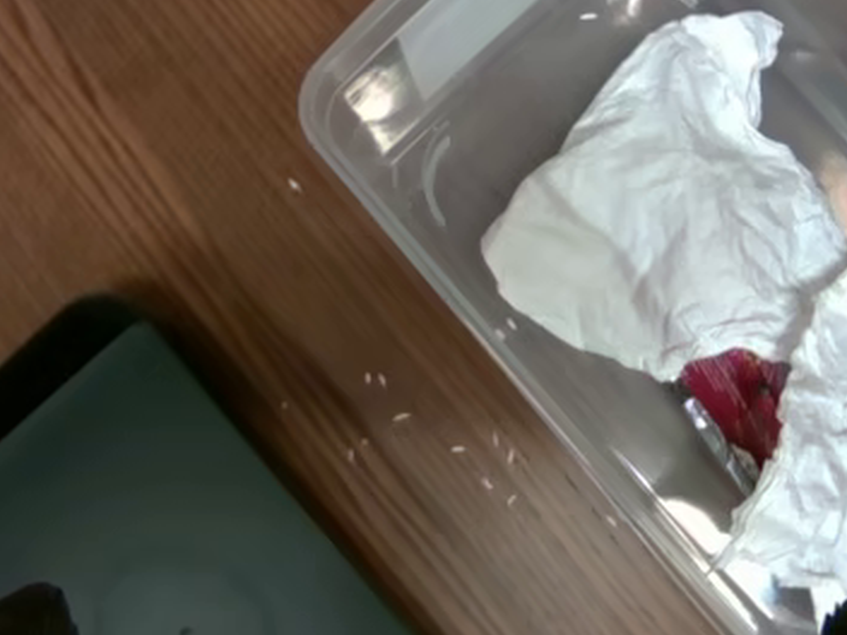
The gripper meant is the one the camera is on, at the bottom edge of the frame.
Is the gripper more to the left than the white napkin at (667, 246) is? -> yes
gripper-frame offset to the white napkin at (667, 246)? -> right: 8.3 cm, down: 2.4 cm, forward: 22.2 cm
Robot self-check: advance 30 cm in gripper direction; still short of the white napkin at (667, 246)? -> no
